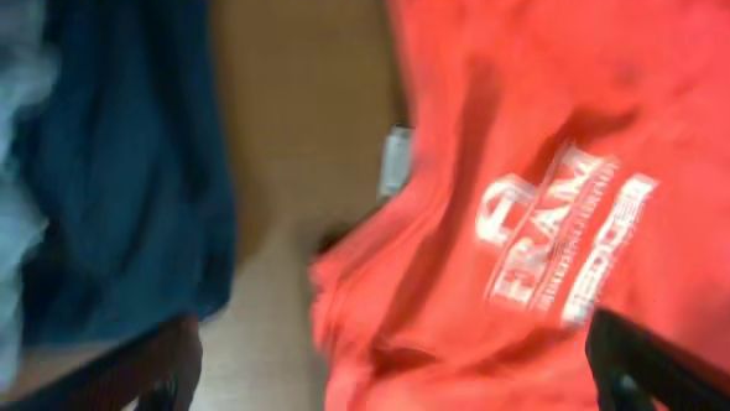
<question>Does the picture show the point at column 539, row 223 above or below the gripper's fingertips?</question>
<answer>above</answer>
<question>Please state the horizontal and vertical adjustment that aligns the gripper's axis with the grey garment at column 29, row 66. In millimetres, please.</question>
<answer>140 millimeters left; 47 millimeters up</answer>
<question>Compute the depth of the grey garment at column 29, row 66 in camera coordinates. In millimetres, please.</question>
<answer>152 millimeters</answer>
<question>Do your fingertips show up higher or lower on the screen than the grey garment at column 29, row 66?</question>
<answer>lower</answer>
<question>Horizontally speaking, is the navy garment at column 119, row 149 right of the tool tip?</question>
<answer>no</answer>
